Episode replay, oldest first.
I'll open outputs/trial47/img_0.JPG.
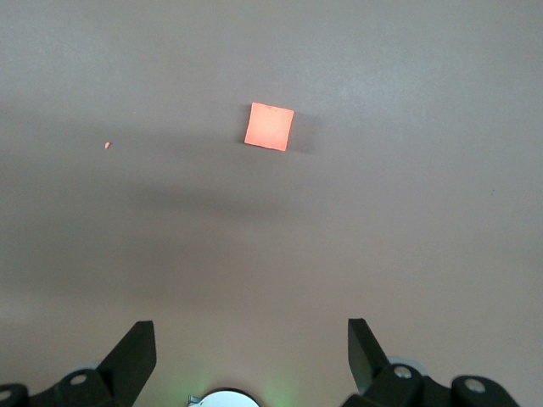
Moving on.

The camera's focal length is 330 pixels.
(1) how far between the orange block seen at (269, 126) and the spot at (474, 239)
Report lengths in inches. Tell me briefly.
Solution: Somewhere around 15.8 inches.
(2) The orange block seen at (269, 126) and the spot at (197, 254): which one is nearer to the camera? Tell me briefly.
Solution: The orange block seen at (269, 126) is nearer the lens.
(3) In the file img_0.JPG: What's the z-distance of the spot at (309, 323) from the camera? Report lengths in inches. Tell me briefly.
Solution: Around 24.6 inches.
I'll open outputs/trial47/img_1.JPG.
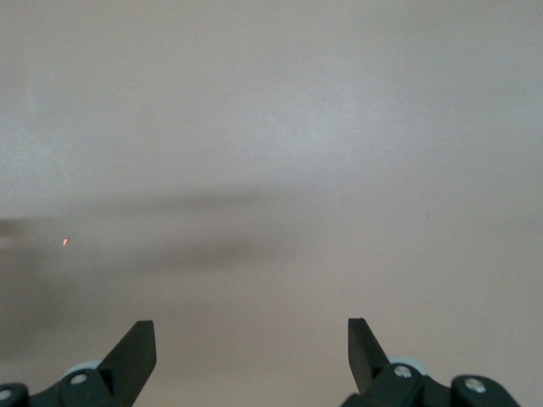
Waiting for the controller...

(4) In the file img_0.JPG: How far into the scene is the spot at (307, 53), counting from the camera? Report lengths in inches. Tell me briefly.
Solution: The spot at (307, 53) sits about 19.8 inches away.
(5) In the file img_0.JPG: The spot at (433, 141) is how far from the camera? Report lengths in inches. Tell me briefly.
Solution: I'd estimate 20.6 inches.
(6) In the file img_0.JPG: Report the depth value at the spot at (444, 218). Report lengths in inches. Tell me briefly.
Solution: Its depth is about 21.9 inches.
